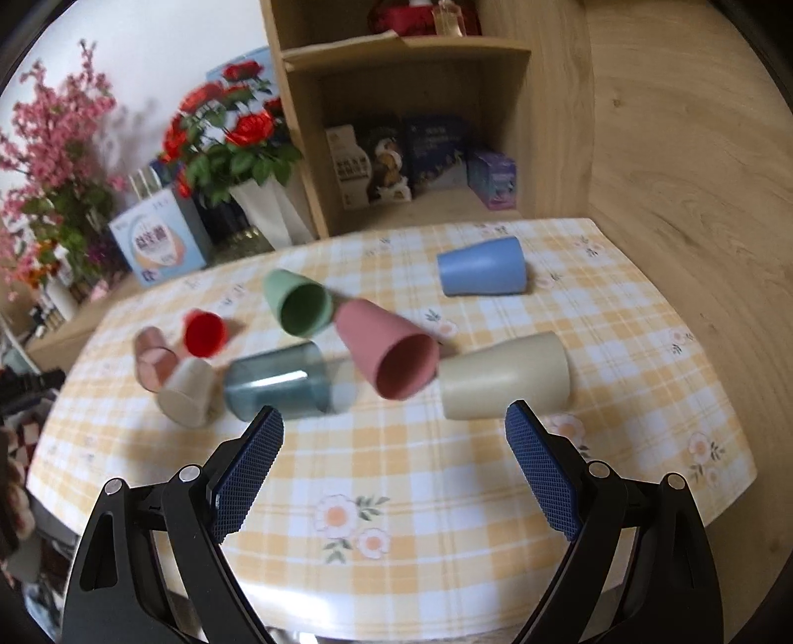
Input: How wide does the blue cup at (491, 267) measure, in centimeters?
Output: About 6.4 cm.
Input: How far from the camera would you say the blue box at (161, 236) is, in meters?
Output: The blue box at (161, 236) sits about 0.592 m away.
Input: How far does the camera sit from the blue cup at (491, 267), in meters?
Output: About 0.342 m from the camera.
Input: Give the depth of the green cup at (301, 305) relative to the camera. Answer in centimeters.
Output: I'd say 38.9 cm.
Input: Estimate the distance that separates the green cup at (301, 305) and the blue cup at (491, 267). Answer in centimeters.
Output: Estimated: 24.3 cm.
